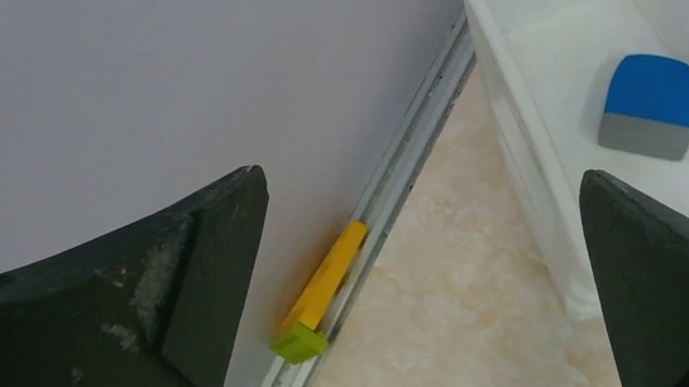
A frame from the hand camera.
Fingertips: closer than 10 centimeters to the small blue block? Format: JSON
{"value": false}
